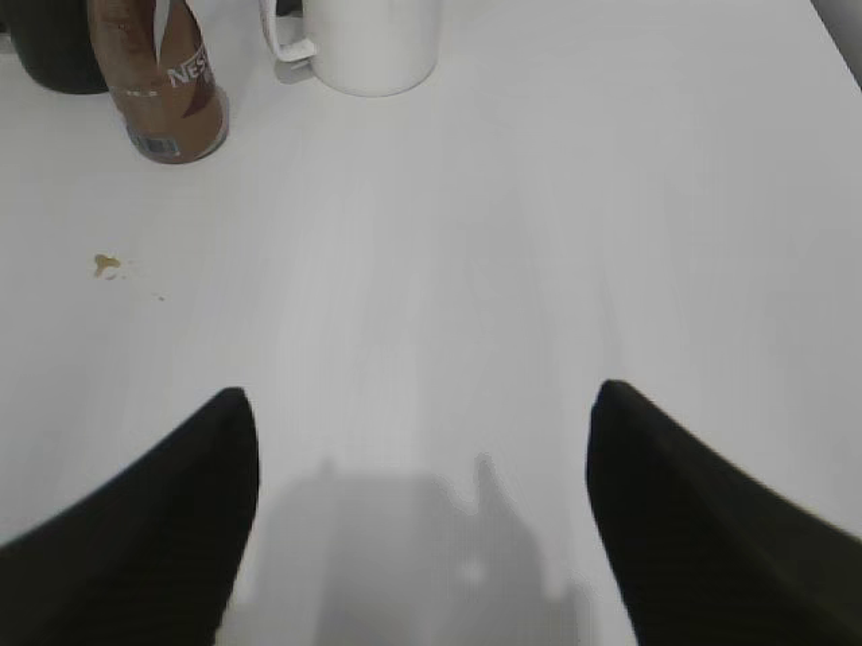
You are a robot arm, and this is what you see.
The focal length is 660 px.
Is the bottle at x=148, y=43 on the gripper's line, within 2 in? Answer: No.
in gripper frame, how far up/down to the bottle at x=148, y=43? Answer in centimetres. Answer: 5.2 cm up.
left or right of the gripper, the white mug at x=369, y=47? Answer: Left.
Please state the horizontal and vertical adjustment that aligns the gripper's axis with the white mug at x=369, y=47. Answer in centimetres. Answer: 2.8 cm to the left / 4.6 cm up.
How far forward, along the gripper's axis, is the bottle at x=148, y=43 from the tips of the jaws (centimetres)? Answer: 24.8 cm.
